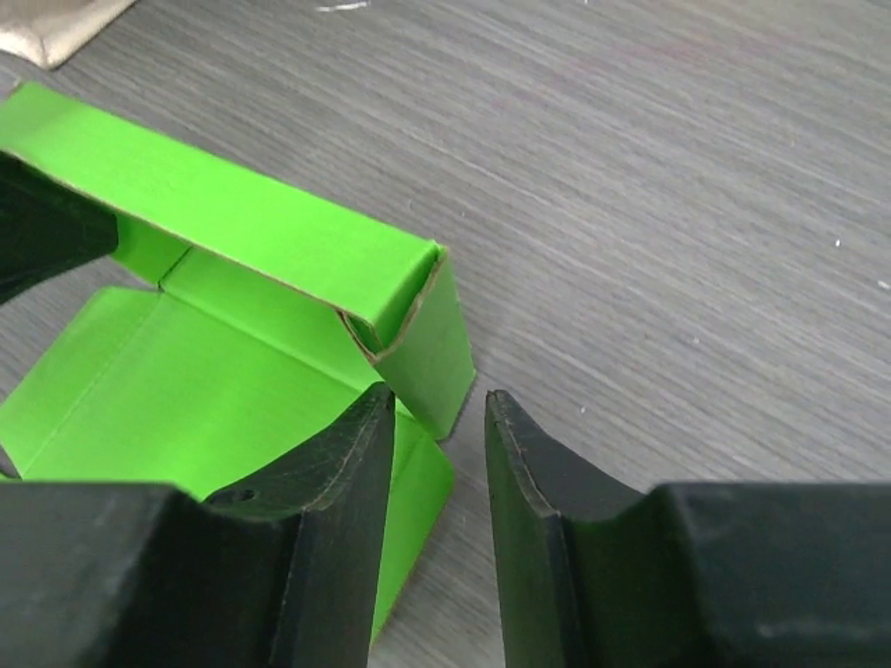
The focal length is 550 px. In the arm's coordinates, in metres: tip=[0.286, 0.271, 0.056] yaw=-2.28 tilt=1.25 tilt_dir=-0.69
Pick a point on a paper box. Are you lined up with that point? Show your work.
Paper box: at (265, 354)
Spot straight below the gripper: (437, 399)
Gap right in the image: about -0.063 m
Gap up in the image: about 0.024 m
Image right, in the arm's axes = (cos(yaw), sin(yaw)) = (cos(-2.28), sin(-2.28)) = (-0.651, -0.759)
Image up, in the arm's axes = (-sin(yaw), cos(yaw)) = (0.759, -0.651)
Move = gap right * image right + gap up * image up = -0.063 * (-0.651, -0.759) + 0.024 * (0.759, -0.651) = (0.059, 0.032) m
Target = tip + move = (0.286, 0.271) + (0.059, 0.032) = (0.345, 0.303) m
Length of the move = sqrt(0.059^2 + 0.032^2) = 0.067 m
Lined up (within 0.02 m)? 0.067 >= 0.02, so no
